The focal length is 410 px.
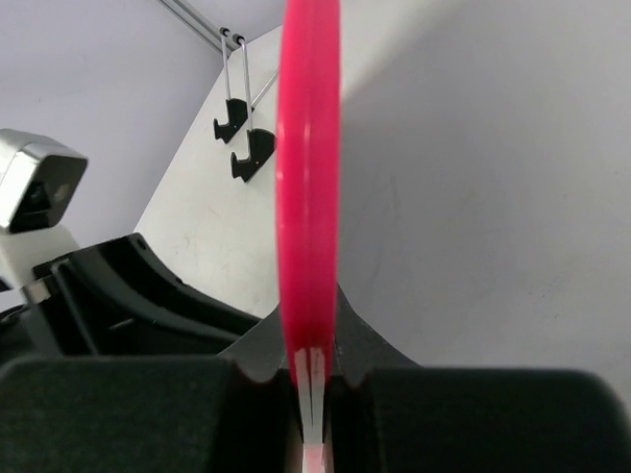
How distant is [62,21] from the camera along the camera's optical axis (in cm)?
73.9

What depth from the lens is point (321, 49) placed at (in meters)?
0.062

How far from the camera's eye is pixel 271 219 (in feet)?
1.455

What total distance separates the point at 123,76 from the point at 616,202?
864mm

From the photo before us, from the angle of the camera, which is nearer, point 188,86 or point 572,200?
point 572,200

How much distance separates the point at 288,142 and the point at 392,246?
25.2 centimetres

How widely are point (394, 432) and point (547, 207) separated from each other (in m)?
0.243

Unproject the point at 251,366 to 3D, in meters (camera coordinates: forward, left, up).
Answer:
(0.072, 0.011, -0.023)

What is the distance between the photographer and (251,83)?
0.692 metres

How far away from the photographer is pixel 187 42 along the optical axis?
34.68 inches

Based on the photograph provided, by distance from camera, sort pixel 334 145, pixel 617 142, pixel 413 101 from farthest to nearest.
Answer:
pixel 413 101
pixel 617 142
pixel 334 145

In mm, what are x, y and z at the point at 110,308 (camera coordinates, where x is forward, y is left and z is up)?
(182, 93, -33)

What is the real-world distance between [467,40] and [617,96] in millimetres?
153

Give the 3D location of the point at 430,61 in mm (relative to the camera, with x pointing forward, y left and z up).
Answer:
(373, -105, 160)

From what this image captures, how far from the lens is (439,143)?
1.043 ft

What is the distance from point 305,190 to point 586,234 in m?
0.210

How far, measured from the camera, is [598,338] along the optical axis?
0.616 ft

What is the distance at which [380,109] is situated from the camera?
39.4 centimetres

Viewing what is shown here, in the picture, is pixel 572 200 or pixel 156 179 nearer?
pixel 572 200

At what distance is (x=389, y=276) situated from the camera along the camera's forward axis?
292 millimetres

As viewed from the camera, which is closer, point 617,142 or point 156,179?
point 617,142

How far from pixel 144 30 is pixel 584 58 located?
827 mm

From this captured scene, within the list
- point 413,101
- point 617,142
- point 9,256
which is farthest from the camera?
point 413,101
